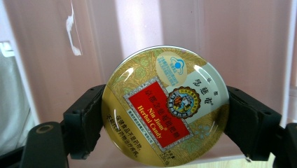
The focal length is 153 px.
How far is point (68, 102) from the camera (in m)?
0.223
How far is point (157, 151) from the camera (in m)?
0.073
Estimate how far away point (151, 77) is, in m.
0.066
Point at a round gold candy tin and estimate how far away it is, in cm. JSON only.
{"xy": [166, 105], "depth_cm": 6.8}
